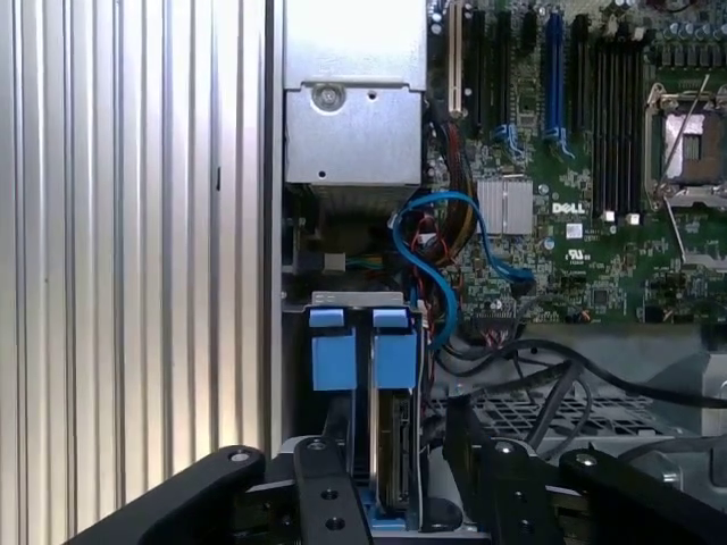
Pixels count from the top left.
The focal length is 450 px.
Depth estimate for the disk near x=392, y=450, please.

8.9 in.

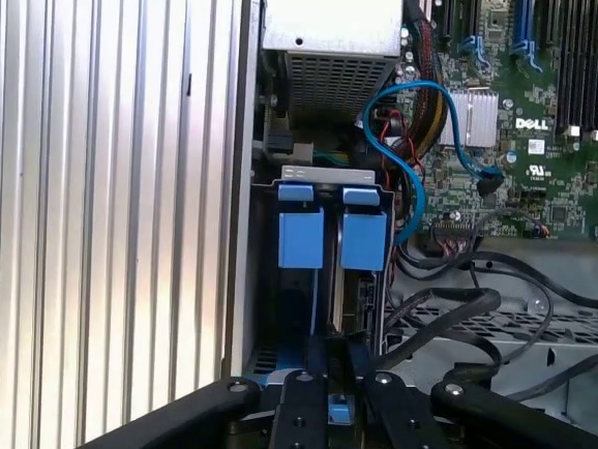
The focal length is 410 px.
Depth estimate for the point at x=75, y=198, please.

13.4 in.

